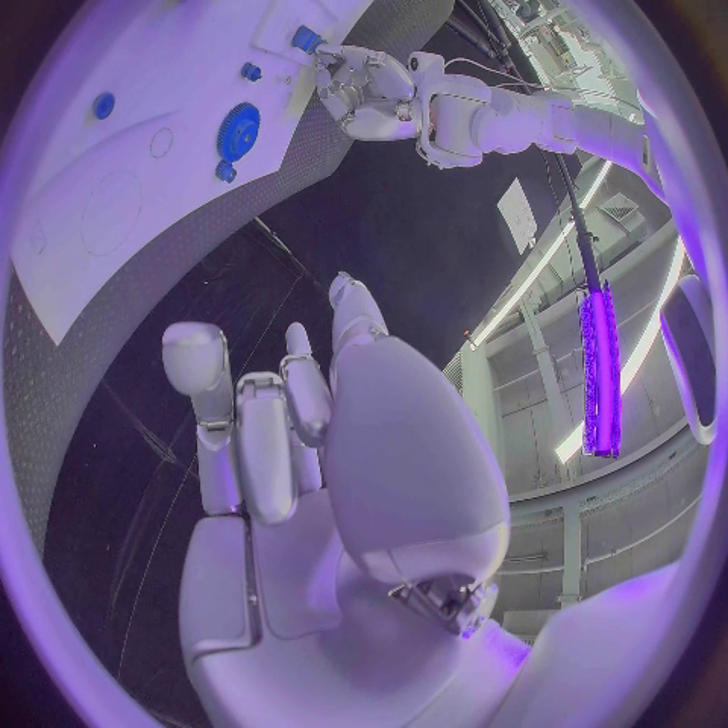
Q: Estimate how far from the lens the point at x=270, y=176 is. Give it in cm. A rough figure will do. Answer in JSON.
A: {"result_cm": 30}
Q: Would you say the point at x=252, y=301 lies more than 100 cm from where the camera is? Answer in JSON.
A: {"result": false}
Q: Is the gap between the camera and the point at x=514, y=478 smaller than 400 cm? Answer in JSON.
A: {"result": true}
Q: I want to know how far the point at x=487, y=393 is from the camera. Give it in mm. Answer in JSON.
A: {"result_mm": 2372}
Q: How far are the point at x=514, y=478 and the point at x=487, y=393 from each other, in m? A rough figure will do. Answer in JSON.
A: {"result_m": 0.93}
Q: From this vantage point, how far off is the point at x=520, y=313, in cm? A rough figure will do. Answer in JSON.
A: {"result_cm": 247}
